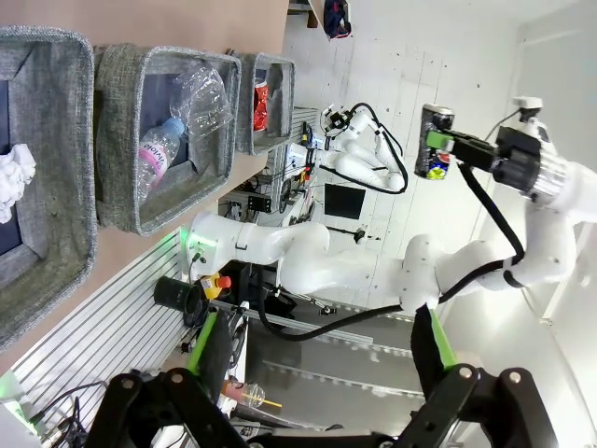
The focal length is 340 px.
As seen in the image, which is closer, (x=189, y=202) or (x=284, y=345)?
(x=189, y=202)

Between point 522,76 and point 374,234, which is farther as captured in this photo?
point 374,234

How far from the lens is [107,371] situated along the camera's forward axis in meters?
0.636

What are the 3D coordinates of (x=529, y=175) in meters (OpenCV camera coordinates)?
(0.334, -0.078, 0.415)

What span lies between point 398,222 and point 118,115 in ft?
12.272

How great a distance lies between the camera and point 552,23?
206.1 centimetres

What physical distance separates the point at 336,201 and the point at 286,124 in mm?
2248

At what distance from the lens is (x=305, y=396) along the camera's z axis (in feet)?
9.710

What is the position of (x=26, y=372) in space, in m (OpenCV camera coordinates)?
(-0.459, 0.239, 0.389)

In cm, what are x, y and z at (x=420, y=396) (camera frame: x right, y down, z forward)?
(123.0, 173.8, 308.6)

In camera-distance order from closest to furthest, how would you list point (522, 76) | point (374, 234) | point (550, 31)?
point (550, 31), point (522, 76), point (374, 234)

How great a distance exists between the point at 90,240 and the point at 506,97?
3930 mm

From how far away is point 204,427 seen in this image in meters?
0.079

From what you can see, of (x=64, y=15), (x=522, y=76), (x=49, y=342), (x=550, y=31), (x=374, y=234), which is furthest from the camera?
(x=374, y=234)

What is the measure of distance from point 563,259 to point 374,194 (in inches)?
132.47

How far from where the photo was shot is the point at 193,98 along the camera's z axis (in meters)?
0.501

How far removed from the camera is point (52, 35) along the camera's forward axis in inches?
6.52

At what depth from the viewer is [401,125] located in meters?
3.439

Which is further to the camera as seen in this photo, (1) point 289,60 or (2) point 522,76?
(2) point 522,76

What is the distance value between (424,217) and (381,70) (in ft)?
5.628

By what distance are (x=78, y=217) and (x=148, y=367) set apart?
72.4 cm

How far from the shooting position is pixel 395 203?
3.736 m

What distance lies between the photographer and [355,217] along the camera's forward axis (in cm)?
318.5
